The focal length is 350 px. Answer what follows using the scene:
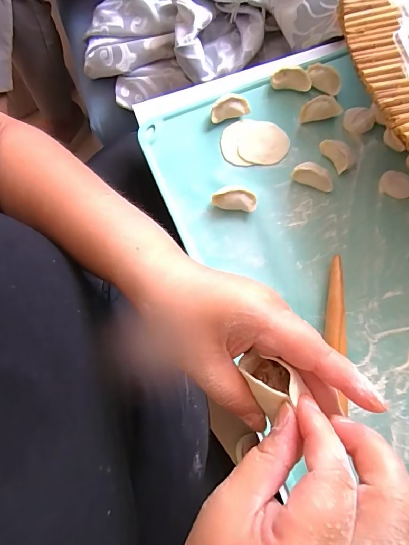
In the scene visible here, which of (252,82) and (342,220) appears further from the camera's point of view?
(252,82)

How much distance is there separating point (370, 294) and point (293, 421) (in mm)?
294

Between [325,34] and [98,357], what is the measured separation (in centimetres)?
55.9

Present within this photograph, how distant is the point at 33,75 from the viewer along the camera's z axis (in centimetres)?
80.2

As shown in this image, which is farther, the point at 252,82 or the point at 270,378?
the point at 252,82

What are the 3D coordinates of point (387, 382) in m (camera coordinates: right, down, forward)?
(0.201, 0.121, 0.395)

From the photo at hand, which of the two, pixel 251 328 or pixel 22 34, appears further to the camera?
pixel 22 34

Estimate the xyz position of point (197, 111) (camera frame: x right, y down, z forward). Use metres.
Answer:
(-0.010, -0.223, 0.480)

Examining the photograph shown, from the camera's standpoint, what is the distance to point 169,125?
0.48 meters

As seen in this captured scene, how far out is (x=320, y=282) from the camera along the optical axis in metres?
0.42

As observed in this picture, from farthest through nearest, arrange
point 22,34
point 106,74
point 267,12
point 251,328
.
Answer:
point 22,34 > point 106,74 > point 267,12 > point 251,328

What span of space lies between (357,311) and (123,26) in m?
0.64

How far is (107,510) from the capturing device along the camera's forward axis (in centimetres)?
18.9

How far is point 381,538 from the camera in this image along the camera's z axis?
0.13 metres

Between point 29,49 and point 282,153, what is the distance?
667 mm

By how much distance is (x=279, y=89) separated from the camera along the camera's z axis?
0.49m

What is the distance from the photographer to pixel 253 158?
46.2 centimetres

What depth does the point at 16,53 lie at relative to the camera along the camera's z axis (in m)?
0.75

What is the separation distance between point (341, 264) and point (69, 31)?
895 mm

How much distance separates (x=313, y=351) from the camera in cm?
17.2

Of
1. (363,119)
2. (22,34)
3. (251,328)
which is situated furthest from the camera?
(22,34)

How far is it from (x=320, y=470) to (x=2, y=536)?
0.14m

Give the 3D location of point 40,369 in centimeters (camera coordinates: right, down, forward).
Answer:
(-8.5, 5.0, 18.3)
